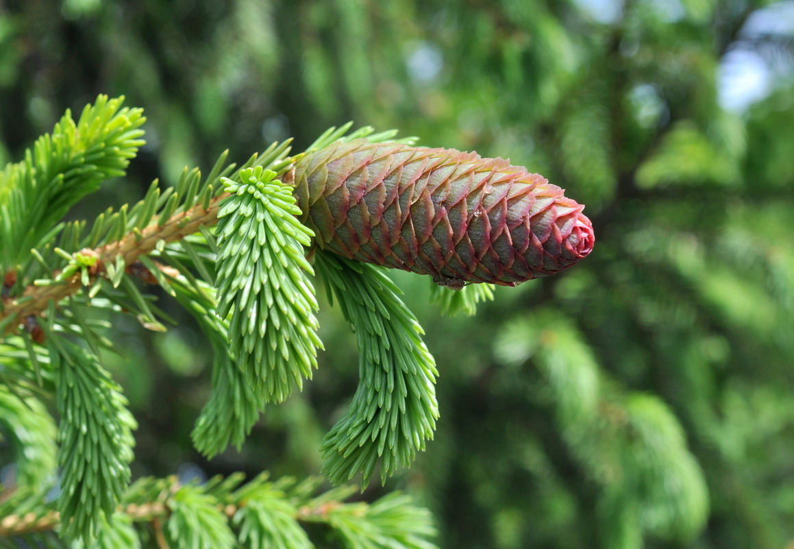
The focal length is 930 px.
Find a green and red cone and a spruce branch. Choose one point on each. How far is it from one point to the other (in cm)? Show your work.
Green and red cone: pixel (439, 214), depth ≈ 24.2 cm
Spruce branch: pixel (267, 284), depth ≈ 23.5 cm
Difference across the image ≈ 4.8 cm
Depth difference = 24.2 − 23.5 = 0.7 cm
Total distance = √(difference across the image² + depth difference²) = √(4.8² + 0.7²) = 4.9 cm
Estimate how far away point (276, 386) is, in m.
0.240
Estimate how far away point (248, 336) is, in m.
0.235
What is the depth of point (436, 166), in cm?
24.8
